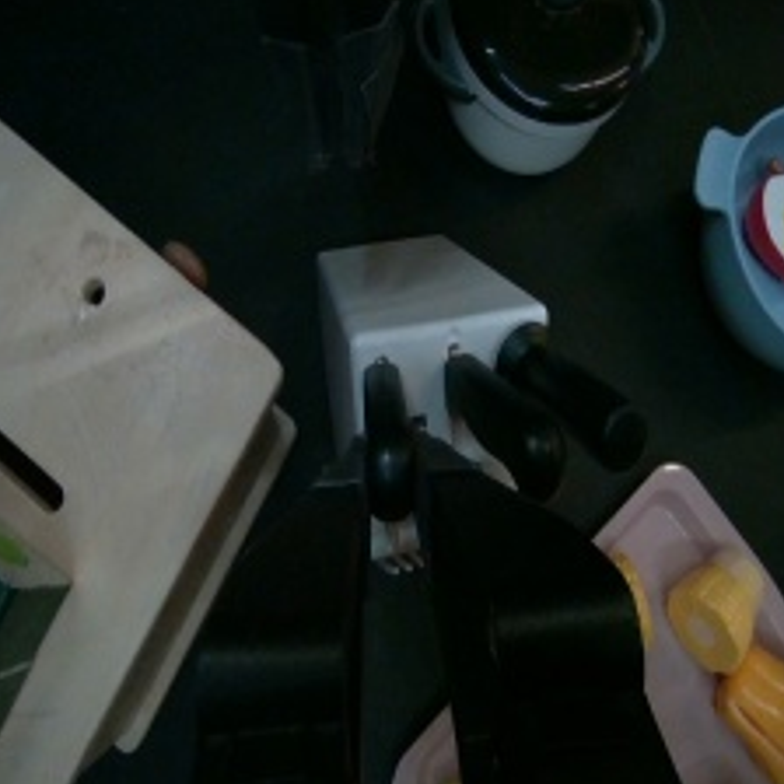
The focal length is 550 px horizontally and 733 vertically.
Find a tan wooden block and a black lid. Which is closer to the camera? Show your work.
Tan wooden block: pixel (89, 418), depth ≈ 19.3 cm
Black lid: pixel (544, 68), depth ≈ 28.9 cm
Compare the depths: 19.3 < 28.9
Closer: tan wooden block
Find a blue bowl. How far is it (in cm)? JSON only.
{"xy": [743, 281], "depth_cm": 29.2}
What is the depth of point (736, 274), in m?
0.30
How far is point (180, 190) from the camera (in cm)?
32.5
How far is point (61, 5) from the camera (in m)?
0.34
